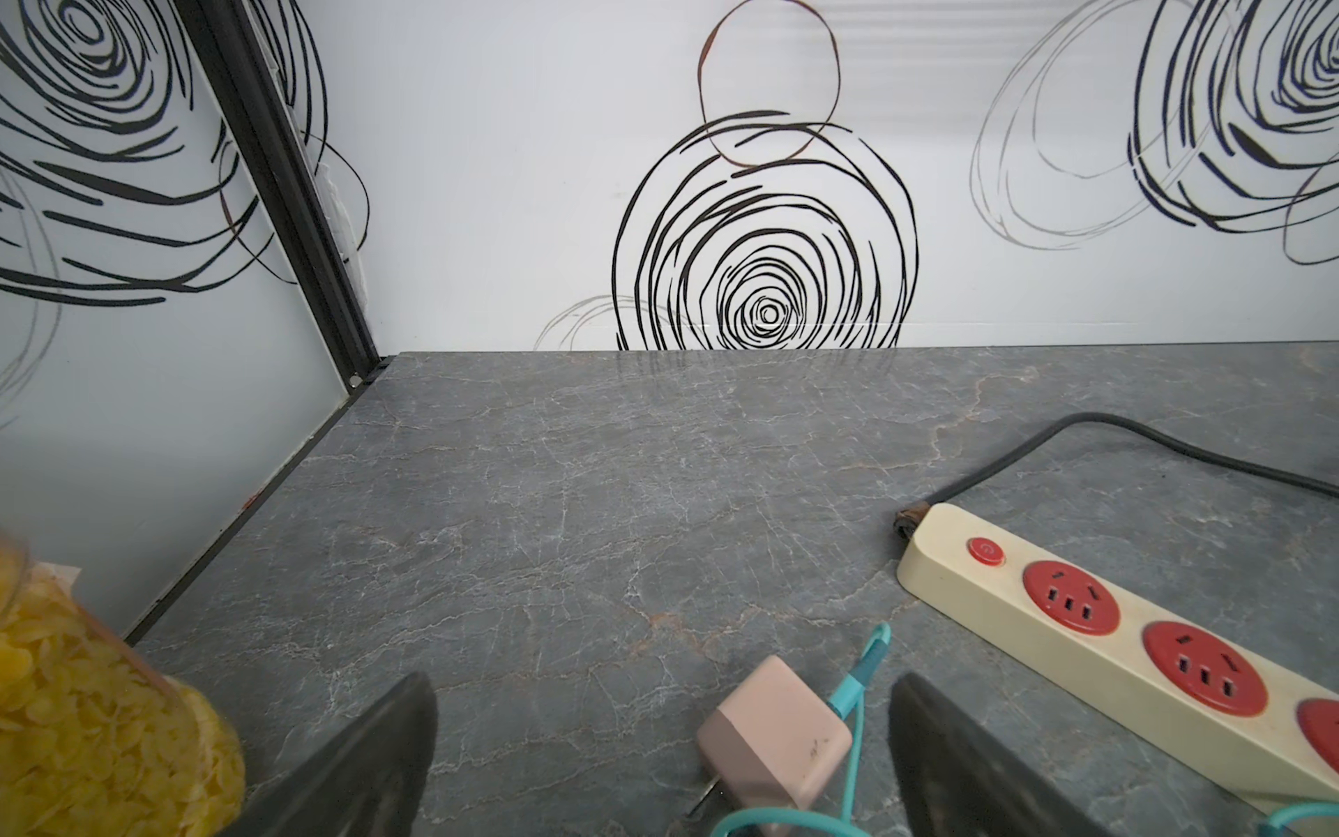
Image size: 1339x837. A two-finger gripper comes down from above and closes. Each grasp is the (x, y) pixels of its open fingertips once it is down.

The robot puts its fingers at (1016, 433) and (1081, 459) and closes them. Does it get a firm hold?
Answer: Yes

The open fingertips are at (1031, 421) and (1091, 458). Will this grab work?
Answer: Yes

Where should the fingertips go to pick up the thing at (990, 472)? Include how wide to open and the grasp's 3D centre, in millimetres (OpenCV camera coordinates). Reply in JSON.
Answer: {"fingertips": [[1024, 433], [1065, 462]], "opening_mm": 33, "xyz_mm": [277, 16, 340]}

